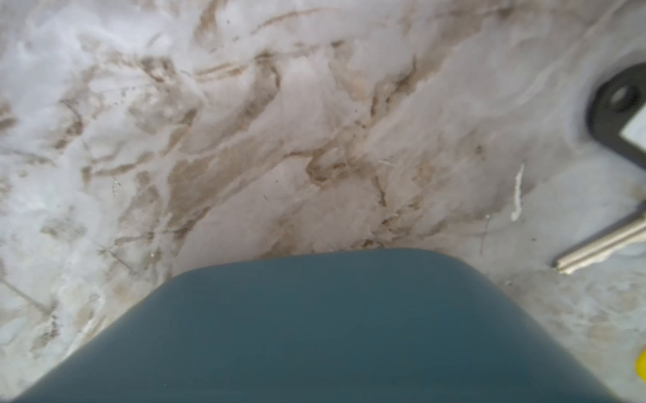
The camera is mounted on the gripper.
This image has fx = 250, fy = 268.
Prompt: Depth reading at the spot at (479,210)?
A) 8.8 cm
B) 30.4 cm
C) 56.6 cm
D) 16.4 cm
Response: A)

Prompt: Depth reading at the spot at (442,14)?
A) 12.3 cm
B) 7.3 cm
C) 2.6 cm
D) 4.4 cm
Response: B)

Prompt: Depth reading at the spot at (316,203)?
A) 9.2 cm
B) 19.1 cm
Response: A)

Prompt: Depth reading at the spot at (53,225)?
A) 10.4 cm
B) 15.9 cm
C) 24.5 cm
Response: A)

